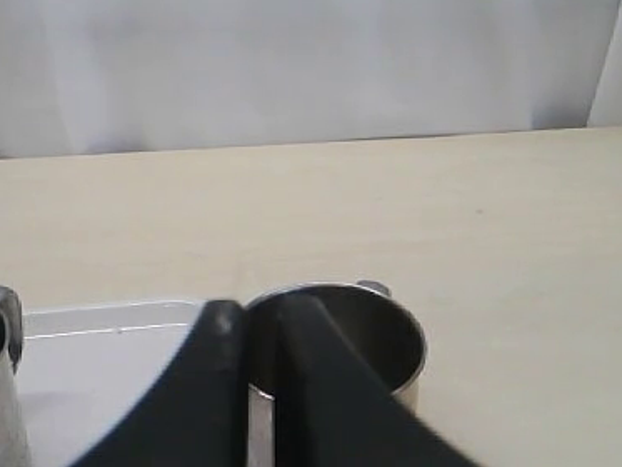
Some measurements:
Q: Could you estimate how far point (197,30) is from the camera?
A: ~0.677 m
Q: please estimate depth for point (227,251)
A: ~0.581 m
Q: please estimate depth for point (144,204)
A: ~0.644 m
Q: Give the depth of point (182,194) relative to the camera.
A: ~0.658 m
Q: Give the range difference of point (177,227) relative to point (179,331).
A: ~0.114 m
